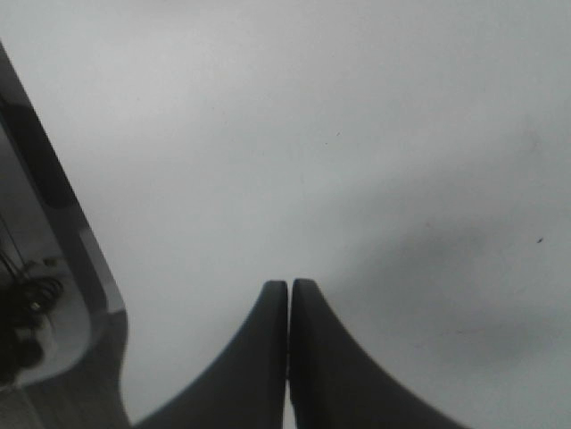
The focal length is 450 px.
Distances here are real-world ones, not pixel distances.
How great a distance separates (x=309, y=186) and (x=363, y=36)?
77mm

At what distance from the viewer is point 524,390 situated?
0.779 ft

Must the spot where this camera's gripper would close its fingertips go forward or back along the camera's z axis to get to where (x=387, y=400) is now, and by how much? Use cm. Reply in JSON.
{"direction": "back", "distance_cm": 5.3}

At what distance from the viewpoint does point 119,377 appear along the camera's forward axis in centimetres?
25.3

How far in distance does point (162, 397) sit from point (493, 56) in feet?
0.813

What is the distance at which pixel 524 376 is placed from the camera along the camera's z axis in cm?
23.6

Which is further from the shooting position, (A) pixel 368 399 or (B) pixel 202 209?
(B) pixel 202 209

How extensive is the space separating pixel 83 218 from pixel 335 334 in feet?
0.650

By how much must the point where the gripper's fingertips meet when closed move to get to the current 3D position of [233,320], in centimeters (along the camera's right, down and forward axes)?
(-2.9, 3.6, 12.3)

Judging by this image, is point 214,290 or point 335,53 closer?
point 335,53

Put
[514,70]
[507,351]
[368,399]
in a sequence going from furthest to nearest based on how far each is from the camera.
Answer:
[507,351] → [514,70] → [368,399]

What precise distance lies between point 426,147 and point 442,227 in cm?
4.1

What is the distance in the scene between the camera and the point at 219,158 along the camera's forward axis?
22.9 cm

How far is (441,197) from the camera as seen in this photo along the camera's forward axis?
0.224 m

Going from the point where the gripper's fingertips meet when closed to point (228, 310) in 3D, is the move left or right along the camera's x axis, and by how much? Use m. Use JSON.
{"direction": "left", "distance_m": 0.031}

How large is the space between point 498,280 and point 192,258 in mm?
159

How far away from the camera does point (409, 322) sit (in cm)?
23.6

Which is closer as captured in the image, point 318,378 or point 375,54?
point 318,378

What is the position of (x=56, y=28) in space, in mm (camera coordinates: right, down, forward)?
(-114, -84, 225)

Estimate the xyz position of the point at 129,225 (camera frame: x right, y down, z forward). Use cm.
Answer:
(-8.3, 1.5, 23.9)

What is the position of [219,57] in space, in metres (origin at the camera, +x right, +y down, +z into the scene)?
(-0.033, -0.069, 0.221)

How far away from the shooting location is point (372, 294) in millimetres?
235

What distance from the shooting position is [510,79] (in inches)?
8.36

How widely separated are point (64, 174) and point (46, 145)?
1.7cm

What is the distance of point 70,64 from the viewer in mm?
227

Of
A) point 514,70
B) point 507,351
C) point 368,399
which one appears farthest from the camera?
point 507,351

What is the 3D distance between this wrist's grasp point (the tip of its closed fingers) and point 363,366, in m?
0.044
